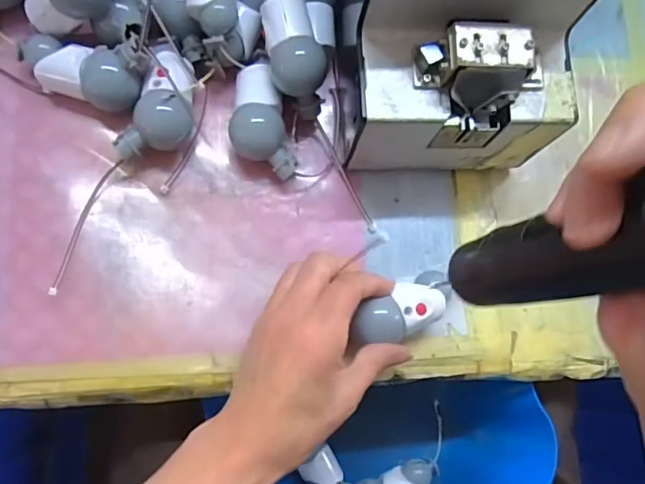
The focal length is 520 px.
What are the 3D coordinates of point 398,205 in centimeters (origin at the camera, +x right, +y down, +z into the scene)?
(5.3, -2.5, 36.3)

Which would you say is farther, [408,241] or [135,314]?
[408,241]

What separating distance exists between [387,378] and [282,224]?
0.410ft

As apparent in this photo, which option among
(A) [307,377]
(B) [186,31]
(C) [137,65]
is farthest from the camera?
(B) [186,31]

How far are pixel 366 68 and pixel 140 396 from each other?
24.5 cm

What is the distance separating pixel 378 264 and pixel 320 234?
0.045 meters

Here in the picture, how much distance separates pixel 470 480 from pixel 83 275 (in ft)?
1.099

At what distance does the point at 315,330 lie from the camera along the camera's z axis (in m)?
0.272

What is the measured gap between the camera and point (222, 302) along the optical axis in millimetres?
334

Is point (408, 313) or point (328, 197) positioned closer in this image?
point (408, 313)

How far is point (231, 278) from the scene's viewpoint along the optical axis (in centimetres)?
33.9

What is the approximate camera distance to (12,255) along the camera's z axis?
316 millimetres

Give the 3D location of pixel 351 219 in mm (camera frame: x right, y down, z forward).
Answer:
(20, -16, 357)

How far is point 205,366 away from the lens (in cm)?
32.5

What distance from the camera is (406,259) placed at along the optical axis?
1.189ft

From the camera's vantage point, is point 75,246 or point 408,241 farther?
point 408,241

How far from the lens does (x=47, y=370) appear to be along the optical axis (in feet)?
1.030

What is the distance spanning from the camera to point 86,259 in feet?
1.046

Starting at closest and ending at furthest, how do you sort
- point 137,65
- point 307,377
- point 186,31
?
1. point 307,377
2. point 137,65
3. point 186,31

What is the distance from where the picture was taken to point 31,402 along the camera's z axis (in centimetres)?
31.5

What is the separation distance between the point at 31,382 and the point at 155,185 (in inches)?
5.73

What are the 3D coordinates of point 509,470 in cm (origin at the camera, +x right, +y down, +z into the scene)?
(14.6, 17.8, 40.1)

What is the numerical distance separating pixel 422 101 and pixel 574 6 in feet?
0.346
